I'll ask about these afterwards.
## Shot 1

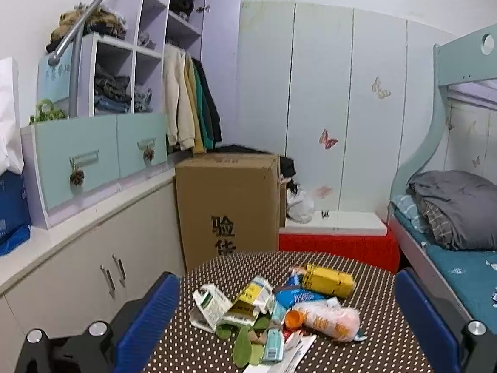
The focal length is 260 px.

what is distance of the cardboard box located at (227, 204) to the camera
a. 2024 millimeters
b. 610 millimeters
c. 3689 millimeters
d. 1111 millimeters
d
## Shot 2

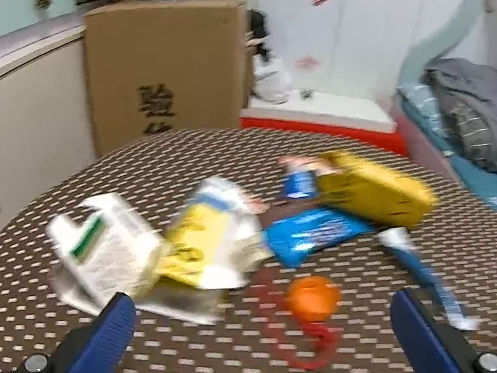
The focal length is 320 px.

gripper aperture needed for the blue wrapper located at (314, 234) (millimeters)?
34 millimeters
